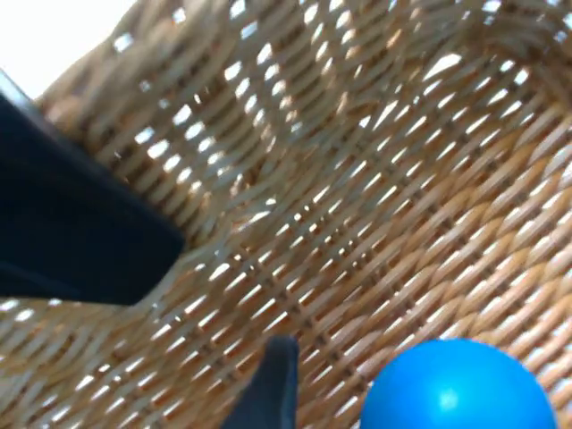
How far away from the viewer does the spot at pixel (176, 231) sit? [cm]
Looking through the camera, the spot at pixel (176, 231) is about 12.8 centimetres away.

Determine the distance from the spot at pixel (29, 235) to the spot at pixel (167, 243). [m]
A string stretched from the spot at pixel (29, 235) to the spot at pixel (167, 243) would measure 0.032 metres.

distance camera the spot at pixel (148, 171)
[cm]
The depth of the spot at pixel (148, 171) is 12.4 centimetres.

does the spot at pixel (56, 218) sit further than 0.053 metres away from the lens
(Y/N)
Y.

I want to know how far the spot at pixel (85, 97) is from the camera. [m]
In this image, the depth of the spot at pixel (85, 97) is roughly 0.107 metres.

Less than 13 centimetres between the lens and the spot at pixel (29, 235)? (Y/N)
Y.

